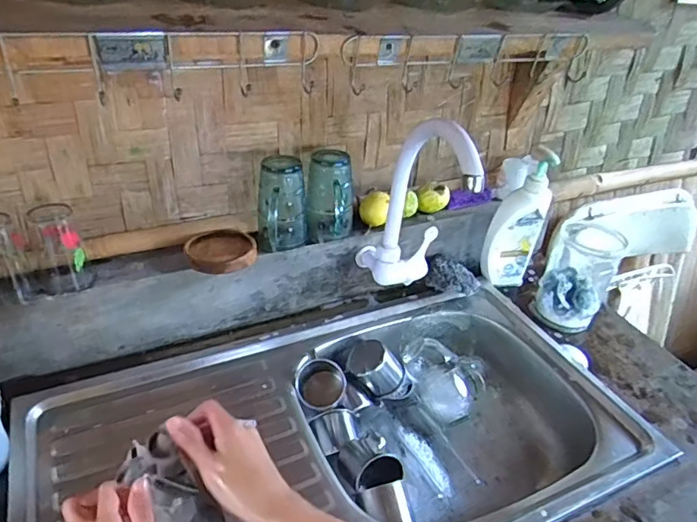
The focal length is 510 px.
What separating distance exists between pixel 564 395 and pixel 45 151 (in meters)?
0.782

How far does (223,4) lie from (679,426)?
782 millimetres

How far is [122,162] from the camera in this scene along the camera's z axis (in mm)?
686

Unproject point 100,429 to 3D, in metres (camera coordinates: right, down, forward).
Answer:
(-0.310, 0.211, 0.621)

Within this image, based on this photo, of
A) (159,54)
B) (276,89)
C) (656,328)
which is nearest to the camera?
(159,54)

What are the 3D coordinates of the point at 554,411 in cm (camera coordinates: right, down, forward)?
(30.6, 22.5, 77.0)

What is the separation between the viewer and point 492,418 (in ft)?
2.637

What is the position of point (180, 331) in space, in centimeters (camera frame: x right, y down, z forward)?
(-25.0, 10.5, 74.6)

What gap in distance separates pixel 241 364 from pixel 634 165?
37.70 inches

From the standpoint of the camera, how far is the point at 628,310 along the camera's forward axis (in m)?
1.168

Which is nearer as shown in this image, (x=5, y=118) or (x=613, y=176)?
(x=5, y=118)

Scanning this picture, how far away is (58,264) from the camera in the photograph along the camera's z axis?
2.071 ft

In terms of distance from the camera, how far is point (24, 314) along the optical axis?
631 mm

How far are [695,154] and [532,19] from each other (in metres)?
0.816

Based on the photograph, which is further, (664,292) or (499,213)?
(664,292)

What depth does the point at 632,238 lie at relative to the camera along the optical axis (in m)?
1.207

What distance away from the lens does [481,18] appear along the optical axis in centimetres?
68.7

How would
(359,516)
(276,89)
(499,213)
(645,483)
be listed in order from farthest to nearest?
(499,213) > (276,89) > (645,483) > (359,516)

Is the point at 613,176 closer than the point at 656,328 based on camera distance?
Yes

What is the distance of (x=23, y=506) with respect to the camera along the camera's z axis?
521 millimetres

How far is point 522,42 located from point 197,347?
23.86 inches

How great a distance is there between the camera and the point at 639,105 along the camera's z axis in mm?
1121

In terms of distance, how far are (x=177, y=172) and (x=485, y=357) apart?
1.897ft
